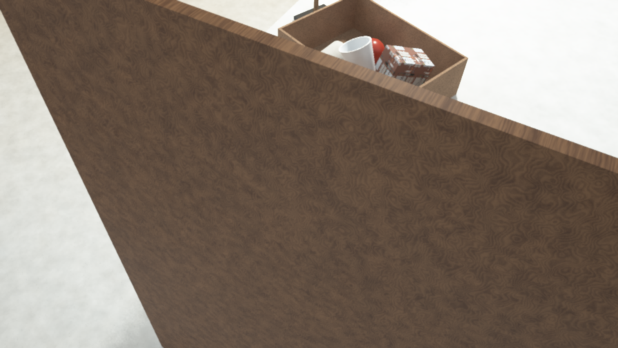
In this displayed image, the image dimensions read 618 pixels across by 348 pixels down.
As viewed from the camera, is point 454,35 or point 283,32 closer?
point 283,32

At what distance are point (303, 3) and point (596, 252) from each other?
1330mm

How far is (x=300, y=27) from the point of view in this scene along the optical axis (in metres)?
1.391

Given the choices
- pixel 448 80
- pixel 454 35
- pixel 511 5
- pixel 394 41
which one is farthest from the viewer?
pixel 511 5

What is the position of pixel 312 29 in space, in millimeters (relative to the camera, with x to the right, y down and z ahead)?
(9, -407, 1429)

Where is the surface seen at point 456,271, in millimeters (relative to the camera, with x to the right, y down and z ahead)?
(191, 125, 655)

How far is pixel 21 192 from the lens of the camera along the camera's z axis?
219.4 centimetres

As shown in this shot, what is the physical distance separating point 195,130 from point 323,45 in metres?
0.852

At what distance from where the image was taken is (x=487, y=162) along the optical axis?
20.05 inches

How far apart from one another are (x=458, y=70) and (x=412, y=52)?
0.436 feet

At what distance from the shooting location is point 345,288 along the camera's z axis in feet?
2.732

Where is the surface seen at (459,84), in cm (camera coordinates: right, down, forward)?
(40.0, -23.8, 135.2)

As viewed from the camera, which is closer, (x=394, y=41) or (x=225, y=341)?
(x=225, y=341)

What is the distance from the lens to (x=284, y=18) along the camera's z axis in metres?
1.585

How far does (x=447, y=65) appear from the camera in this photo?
1345 mm

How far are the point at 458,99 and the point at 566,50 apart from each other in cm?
44.1

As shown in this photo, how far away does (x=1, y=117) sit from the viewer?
2484 mm

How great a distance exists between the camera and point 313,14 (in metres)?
1.396

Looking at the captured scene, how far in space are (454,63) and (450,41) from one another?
0.244 meters

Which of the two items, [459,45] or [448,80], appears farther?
[459,45]

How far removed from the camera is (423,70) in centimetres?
124.4

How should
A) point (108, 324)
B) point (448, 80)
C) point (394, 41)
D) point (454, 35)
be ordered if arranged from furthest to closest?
point (108, 324)
point (454, 35)
point (394, 41)
point (448, 80)

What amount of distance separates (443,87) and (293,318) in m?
0.691
